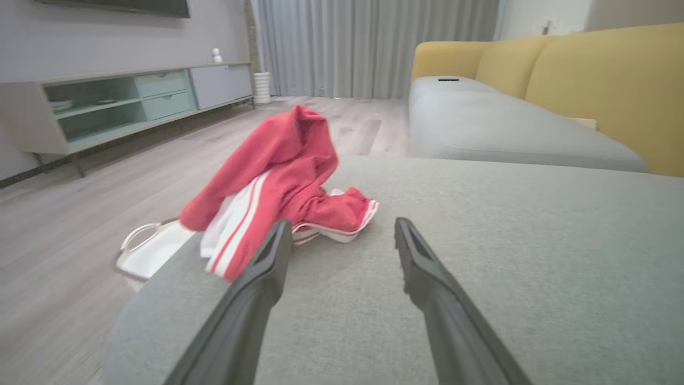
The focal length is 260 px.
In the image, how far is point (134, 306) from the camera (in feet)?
0.838

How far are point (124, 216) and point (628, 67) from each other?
6.276 ft

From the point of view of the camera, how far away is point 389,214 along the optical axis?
0.333 m

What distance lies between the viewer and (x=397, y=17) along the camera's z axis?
326.0 centimetres

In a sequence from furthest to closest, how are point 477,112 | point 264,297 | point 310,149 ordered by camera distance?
point 477,112 > point 310,149 > point 264,297

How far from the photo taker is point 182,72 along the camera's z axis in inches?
77.14

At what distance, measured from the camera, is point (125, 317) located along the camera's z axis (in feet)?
0.815

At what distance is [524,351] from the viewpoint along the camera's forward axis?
0.631ft

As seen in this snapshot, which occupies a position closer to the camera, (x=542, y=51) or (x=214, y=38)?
(x=542, y=51)

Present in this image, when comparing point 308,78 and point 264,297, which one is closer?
point 264,297

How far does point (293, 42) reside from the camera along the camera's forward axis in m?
3.634

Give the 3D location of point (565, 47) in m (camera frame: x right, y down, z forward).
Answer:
(1.043, -0.726, 1.157)

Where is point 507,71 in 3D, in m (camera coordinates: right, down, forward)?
(1.146, -0.909, 1.756)

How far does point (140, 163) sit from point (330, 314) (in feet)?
6.123

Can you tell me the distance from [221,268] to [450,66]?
3035 millimetres

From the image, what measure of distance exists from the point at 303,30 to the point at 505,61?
9.071ft

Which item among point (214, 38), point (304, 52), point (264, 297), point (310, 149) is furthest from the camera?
point (304, 52)

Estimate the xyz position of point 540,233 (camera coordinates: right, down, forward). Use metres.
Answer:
(0.225, 0.034, 0.289)

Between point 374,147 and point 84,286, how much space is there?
1.579 m

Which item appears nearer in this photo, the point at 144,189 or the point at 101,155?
the point at 144,189

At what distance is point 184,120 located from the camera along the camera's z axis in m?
2.585

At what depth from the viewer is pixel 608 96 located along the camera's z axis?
85.4cm

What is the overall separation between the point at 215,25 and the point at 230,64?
670mm
